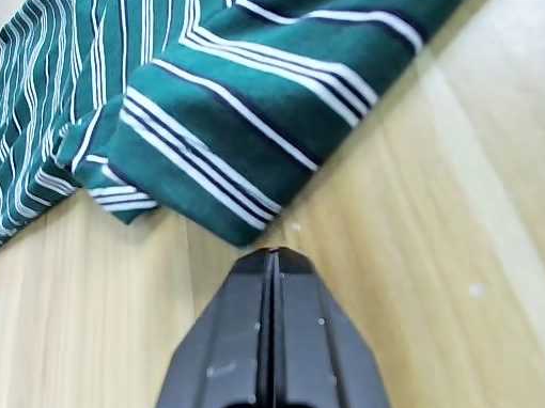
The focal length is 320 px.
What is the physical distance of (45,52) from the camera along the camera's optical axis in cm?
27.7

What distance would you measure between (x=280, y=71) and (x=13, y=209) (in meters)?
0.21

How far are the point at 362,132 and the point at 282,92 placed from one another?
0.03 m

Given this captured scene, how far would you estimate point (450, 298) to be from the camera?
0.08m

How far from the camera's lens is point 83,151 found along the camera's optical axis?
0.15 metres

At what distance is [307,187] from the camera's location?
0.347 feet

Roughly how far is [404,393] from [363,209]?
48 mm

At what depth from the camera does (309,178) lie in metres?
0.11

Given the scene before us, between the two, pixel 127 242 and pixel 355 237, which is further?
pixel 127 242

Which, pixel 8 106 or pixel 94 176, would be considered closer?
pixel 94 176

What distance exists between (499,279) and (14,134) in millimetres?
334

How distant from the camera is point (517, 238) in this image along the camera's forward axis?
7.5 cm

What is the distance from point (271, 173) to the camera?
10.6cm

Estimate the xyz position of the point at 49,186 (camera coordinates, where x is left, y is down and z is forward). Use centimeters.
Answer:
(13.5, -1.1, 19.7)

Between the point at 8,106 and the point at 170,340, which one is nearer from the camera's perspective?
the point at 170,340

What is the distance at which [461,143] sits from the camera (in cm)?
8.7

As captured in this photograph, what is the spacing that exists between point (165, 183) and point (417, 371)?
9.5 cm

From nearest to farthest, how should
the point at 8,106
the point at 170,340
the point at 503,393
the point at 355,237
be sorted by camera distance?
the point at 503,393, the point at 355,237, the point at 170,340, the point at 8,106

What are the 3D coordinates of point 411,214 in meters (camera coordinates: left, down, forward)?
(-0.038, 0.003, 0.088)

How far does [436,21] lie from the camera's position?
98mm

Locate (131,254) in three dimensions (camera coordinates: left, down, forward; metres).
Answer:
(0.066, 0.024, 0.150)

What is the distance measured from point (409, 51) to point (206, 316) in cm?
9.3

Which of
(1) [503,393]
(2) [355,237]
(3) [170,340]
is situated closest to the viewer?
(1) [503,393]
